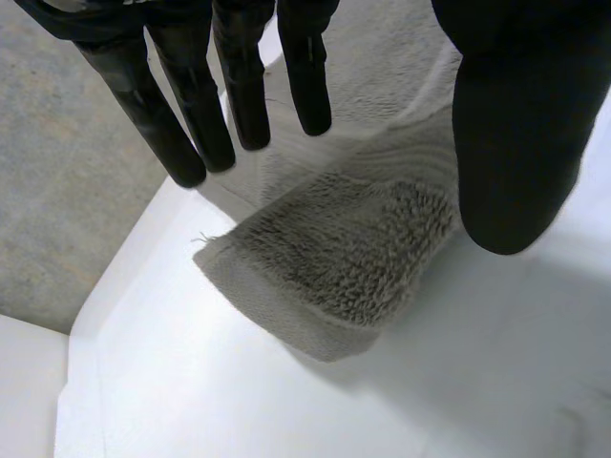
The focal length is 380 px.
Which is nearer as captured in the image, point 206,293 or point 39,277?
point 206,293

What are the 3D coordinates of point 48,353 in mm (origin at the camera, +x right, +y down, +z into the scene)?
(-346, 163, 497)

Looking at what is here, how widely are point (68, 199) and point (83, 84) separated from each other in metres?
0.161

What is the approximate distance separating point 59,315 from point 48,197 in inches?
7.43

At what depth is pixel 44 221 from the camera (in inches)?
20.66

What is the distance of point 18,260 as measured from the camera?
0.524m

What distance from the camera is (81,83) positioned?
19.54 inches

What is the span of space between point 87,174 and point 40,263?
0.148 metres

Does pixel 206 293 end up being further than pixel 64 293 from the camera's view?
No

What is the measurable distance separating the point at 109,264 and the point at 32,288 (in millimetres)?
106

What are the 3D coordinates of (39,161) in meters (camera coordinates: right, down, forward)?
(-0.358, -0.095, 0.499)

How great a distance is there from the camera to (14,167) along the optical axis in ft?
1.597

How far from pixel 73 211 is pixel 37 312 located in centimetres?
16.7

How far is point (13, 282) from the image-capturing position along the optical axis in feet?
1.739

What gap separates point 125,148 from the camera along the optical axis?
548mm

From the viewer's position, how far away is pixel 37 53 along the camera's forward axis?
0.464m

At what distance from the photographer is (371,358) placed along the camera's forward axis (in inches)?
5.99

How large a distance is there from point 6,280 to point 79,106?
26.6cm

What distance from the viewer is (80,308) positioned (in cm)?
58.7

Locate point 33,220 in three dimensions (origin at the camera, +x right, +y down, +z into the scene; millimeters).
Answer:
(-380, -16, 517)
